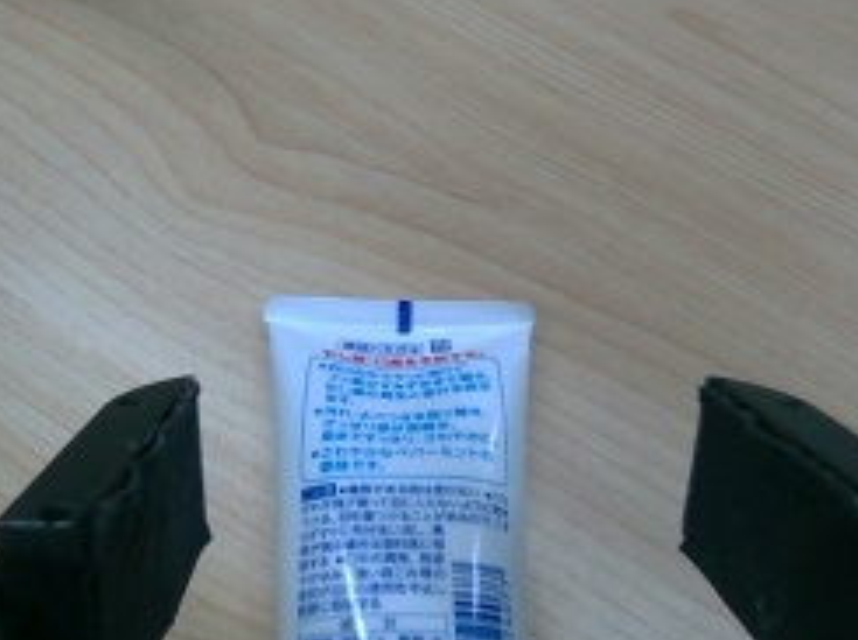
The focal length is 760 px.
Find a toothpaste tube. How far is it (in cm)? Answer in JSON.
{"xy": [400, 372], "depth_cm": 16.3}
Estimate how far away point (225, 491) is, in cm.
16.8
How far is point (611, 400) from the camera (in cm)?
17.7
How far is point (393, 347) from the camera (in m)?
0.167
